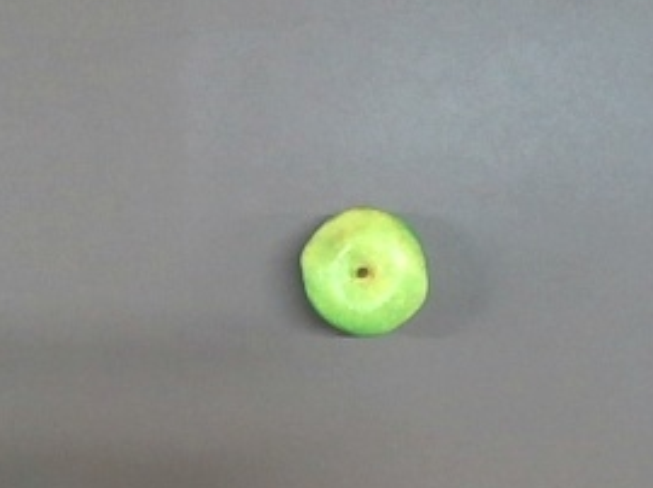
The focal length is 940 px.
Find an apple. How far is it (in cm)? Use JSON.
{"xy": [366, 264], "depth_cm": 54.2}
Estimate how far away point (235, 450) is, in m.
0.640
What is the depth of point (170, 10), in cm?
59.7
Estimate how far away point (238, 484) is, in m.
0.643
